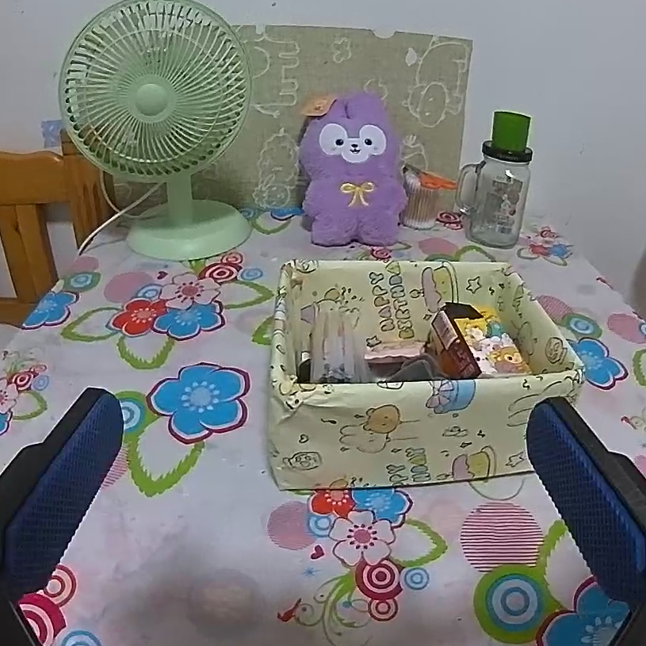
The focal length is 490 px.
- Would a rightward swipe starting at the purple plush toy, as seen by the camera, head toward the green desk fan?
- no
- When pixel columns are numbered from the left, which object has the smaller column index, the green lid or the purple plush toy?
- the purple plush toy
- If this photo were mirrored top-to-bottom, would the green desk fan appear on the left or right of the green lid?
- left
